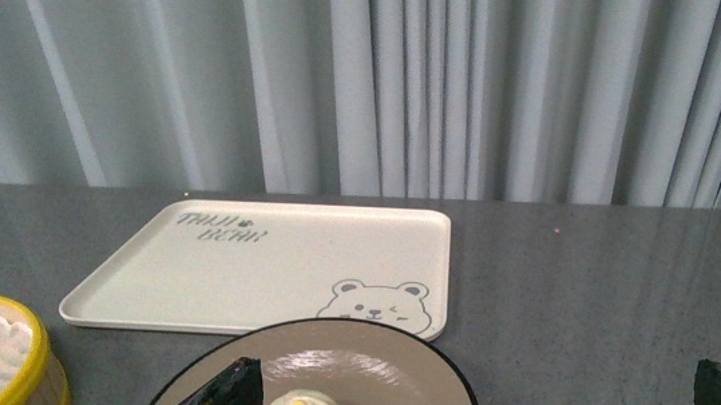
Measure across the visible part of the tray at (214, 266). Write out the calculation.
Physical size ≈ 37.0 cm
Edges: (104, 262), (447, 277)
Size in the image = sqrt((447 - 104)^2 + (277 - 262)^2) = 343 px
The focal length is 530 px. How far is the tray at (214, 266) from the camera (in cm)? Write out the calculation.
Depth = focal length * physical size / size in the image = 530 * 37.0 / 343 = 57.2 cm
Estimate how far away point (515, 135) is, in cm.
71.6
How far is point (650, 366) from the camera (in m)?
0.46
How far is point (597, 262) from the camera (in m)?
0.61
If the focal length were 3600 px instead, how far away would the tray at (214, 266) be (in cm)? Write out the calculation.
Depth = focal length * physical size / size in the image = 3600 * 37.0 / 343 = 388.3 cm
